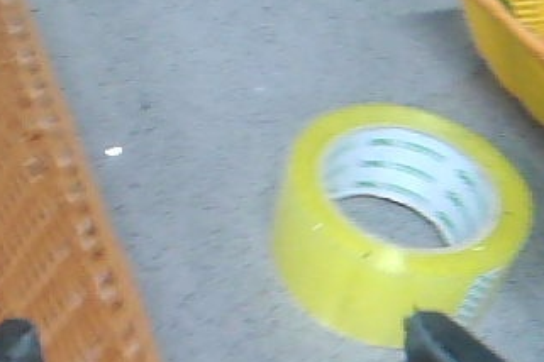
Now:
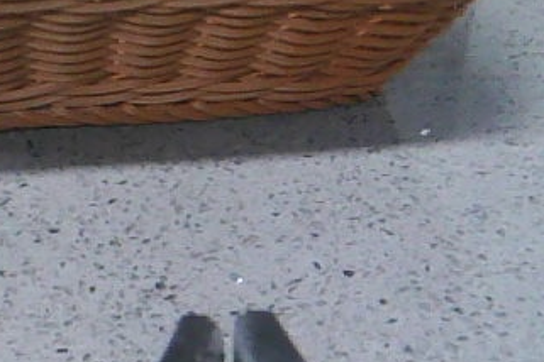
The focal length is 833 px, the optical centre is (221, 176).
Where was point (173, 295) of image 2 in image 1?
out of view
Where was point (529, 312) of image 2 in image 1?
out of view
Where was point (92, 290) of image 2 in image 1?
out of view
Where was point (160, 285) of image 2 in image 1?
out of view
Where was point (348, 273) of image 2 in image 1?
out of view
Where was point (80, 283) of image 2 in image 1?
out of view
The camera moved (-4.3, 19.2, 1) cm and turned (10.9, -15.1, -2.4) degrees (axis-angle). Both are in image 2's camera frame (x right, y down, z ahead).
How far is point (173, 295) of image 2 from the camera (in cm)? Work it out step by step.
Match in image 1: out of view, so can't triangulate
Estimated depth ~ 19.1 cm
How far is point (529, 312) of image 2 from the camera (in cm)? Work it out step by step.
Match in image 1: out of view, so can't triangulate
Estimated depth ~ 19.0 cm
